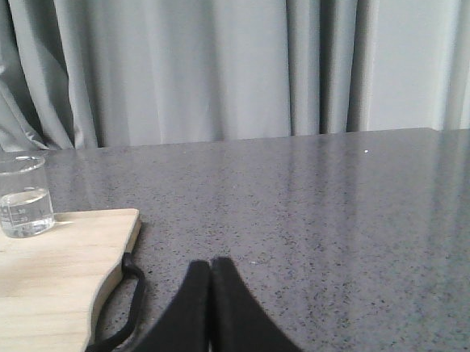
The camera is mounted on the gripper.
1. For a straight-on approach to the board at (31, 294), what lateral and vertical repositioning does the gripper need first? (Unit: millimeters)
left by 122 millimeters and down by 94 millimeters
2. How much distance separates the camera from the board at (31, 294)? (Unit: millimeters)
267 millimeters
